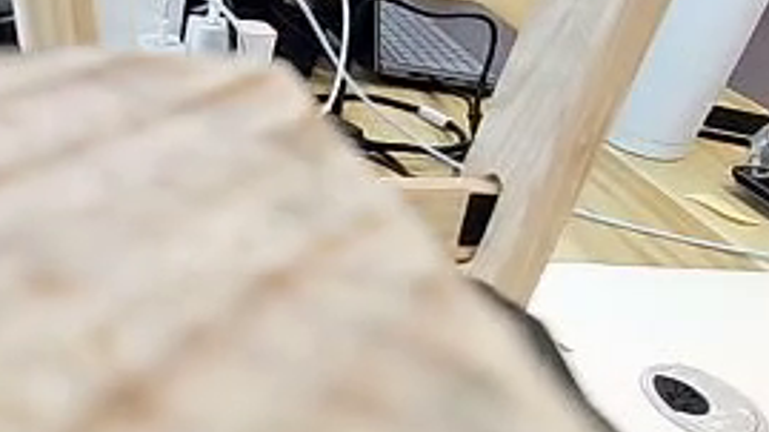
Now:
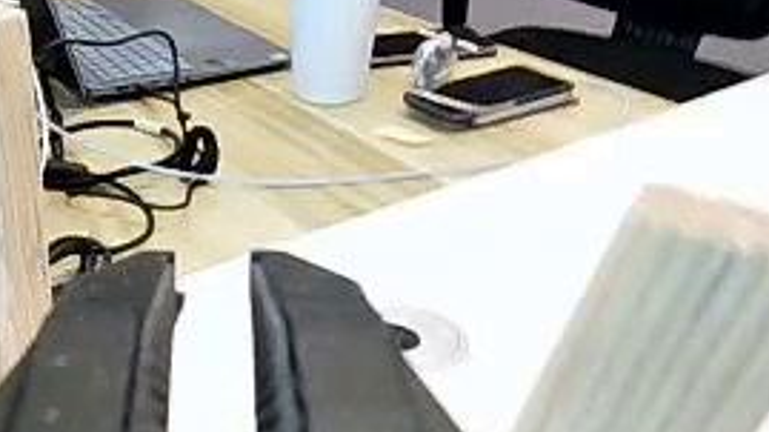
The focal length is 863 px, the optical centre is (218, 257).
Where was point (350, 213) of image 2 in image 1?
[643, 261]
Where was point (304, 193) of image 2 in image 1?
[594, 227]
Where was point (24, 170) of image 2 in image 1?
moved
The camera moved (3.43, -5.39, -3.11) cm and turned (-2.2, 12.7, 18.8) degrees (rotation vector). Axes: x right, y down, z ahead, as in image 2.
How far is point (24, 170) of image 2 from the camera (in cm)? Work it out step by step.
Match in image 1: it moved, so can't triangulate
Estimated depth ≈ 23.2 cm
